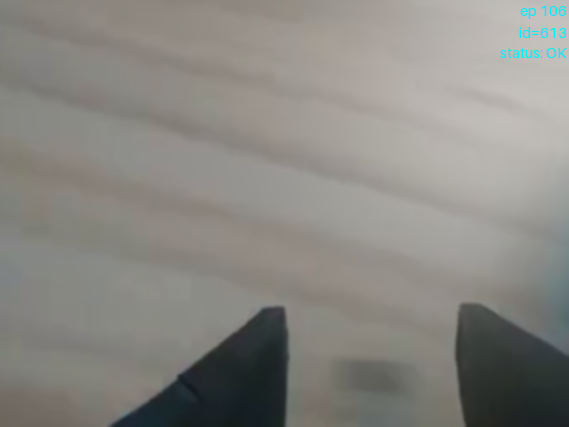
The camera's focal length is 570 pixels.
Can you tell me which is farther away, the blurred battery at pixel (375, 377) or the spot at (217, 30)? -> The spot at (217, 30).
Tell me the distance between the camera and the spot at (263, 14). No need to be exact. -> 10 inches.
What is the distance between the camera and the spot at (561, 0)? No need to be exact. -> 10 inches.
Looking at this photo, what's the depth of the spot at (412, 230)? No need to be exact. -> 9 inches.
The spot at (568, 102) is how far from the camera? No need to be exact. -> 9 inches.
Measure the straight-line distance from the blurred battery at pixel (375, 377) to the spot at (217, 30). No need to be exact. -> 6 inches.
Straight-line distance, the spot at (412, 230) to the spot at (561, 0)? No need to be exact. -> 5 inches.
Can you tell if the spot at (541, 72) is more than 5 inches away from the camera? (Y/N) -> Y.
